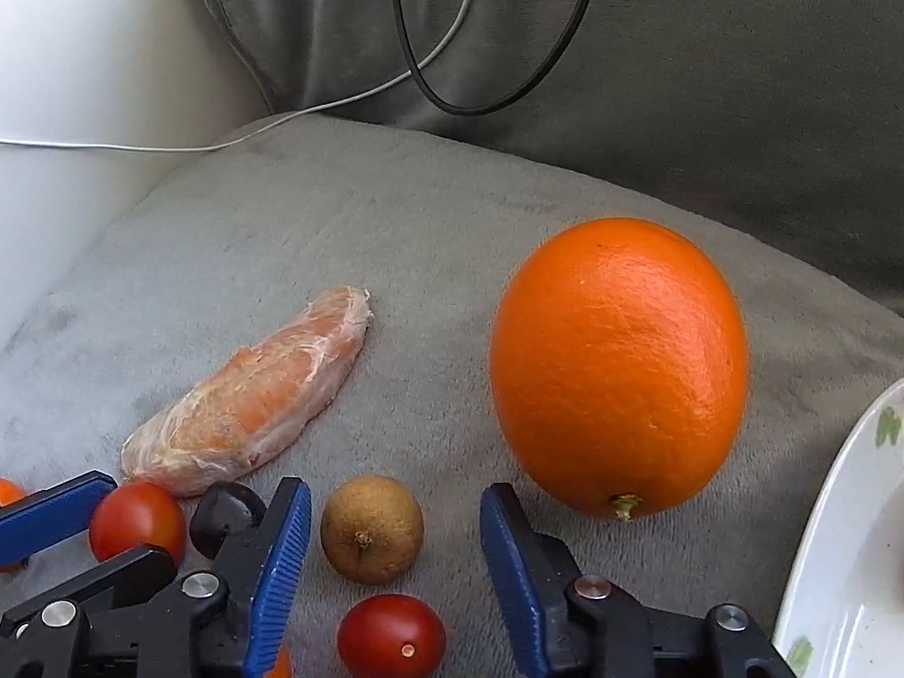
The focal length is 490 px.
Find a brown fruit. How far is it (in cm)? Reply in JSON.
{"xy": [371, 518], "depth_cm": 10.9}
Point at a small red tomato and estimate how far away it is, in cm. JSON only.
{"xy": [393, 639], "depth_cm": 9.4}
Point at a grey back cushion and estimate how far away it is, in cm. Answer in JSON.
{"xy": [762, 111], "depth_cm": 12.7}
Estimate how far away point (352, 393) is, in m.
0.158
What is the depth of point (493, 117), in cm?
22.3
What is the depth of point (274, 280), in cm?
19.7
